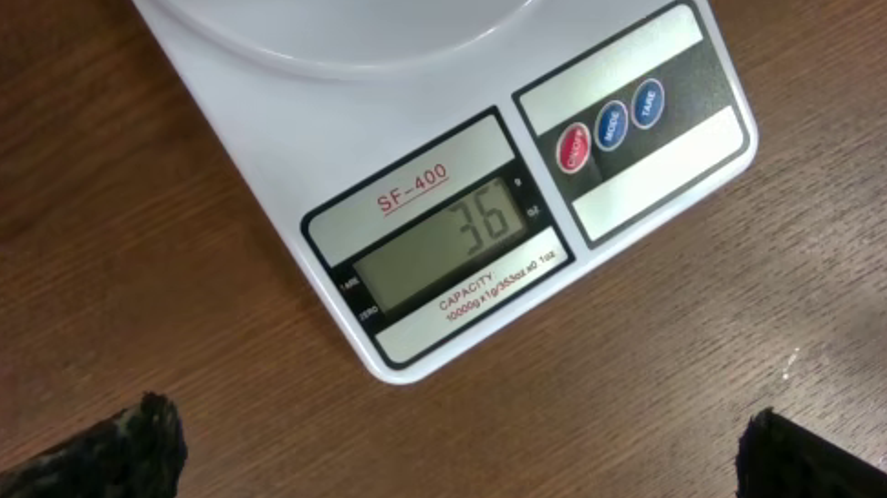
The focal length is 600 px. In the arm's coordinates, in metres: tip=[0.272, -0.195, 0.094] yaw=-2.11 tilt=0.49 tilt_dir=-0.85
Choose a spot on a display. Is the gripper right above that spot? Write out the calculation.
Display: pixel (460, 236)
Spot straight below the gripper: (424, 343)
Gap right in the image ≈ 0.011 m
Gap up in the image ≈ 0.032 m
Image right, in the arm's axes = (cos(yaw), sin(yaw)) = (cos(-2.11), sin(-2.11)) = (-0.513, -0.858)
Image up, in the arm's axes = (-sin(yaw), cos(yaw)) = (0.858, -0.513)
Move = gap right × image right + gap up × image up = 0.011 × (-0.513, -0.858) + 0.032 × (0.858, -0.513) = (0.022, -0.026) m
New position = tip + move = (0.272, -0.195) + (0.022, -0.026) = (0.294, -0.221) m
Length of the move = √(0.022² + (-0.026)²) = 0.034 m
Lined up (within 0.02 m)? 0.034 ≥ 0.02, so no
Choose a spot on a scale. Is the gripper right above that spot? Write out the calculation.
Scale: pixel (473, 103)
Spot straight below the gripper: (424, 343)
Gap right in the image ≈ 0.013 m
Gap up in the image ≈ 0.072 m
Image right, in the arm's axes = (cos(yaw), sin(yaw)) = (cos(-2.11), sin(-2.11)) = (-0.513, -0.858)
Image up, in the arm's axes = (-sin(yaw), cos(yaw)) = (0.858, -0.513)
Move = gap right × image right + gap up × image up = 0.013 × (-0.513, -0.858) + 0.072 × (0.858, -0.513) = (0.055, -0.048) m
New position = tip + move = (0.272, -0.195) + (0.055, -0.048) = (0.327, -0.243) m
Length of the move = √(0.055² + (-0.048)²) = 0.073 m
Lined up (within 0.02 m)? 0.073 ≥ 0.02, so no
